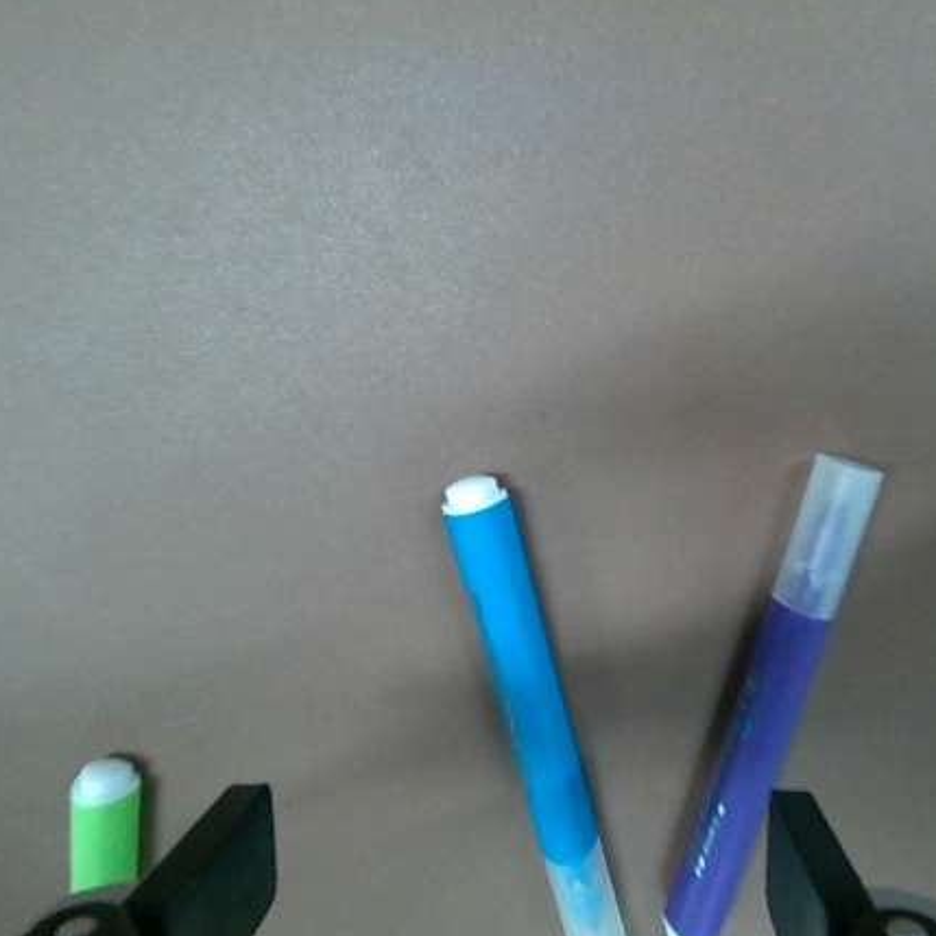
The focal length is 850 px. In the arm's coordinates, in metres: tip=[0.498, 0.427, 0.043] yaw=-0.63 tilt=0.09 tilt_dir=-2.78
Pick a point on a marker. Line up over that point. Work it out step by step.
Marker: at (834, 511)
Where the gripper would land: (547, 718)
Error right in the image: about 0.066 m
Error up in the image: about 0.051 m
Image right, in the arm's axes = (cos(yaw), sin(yaw)) = (cos(-0.63), sin(-0.63)) = (0.808, -0.589)
Image up, in the arm's axes = (-sin(yaw), cos(yaw)) = (0.589, 0.808)
Move = error right * image right + error up * image up = 0.066 * (0.808, -0.589) + 0.051 * (0.589, 0.808) = (0.083, 0.002) m
Target = tip + move = (0.498, 0.427) + (0.083, 0.002) = (0.581, 0.429) m
Length of the move = sqrt(0.083^2 + 0.002^2) = 0.083 m
Lined up before moving (within 0.02 m)? 0.083 >= 0.02, so no
